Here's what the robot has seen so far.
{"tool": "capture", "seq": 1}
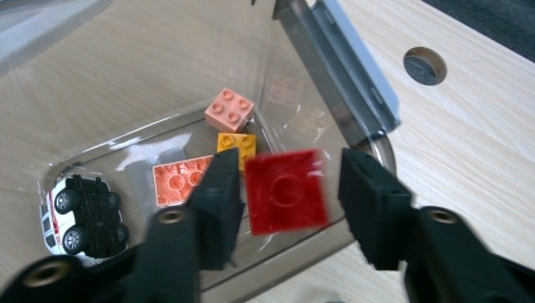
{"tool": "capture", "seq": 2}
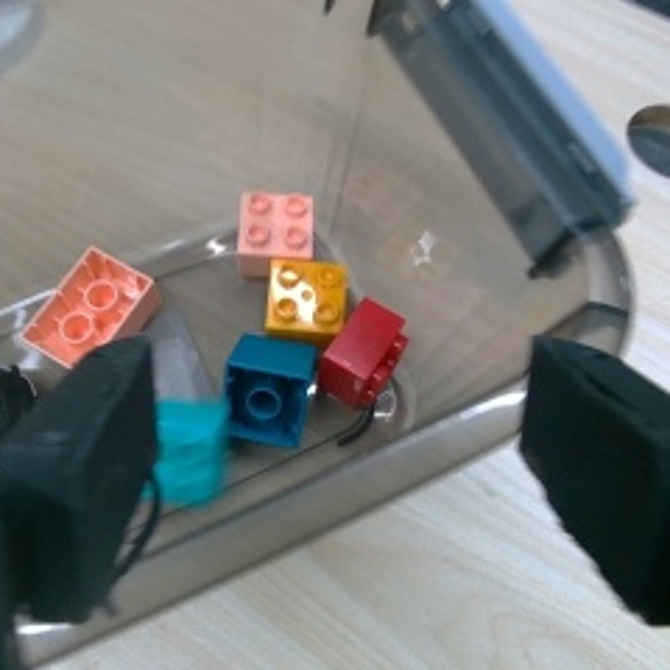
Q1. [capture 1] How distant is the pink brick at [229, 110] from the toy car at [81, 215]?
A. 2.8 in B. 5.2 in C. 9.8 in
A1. B. 5.2 in

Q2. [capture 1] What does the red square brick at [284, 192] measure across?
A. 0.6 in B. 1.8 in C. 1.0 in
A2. C. 1.0 in

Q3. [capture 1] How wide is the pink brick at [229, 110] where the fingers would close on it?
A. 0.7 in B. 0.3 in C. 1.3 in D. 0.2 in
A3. C. 1.3 in

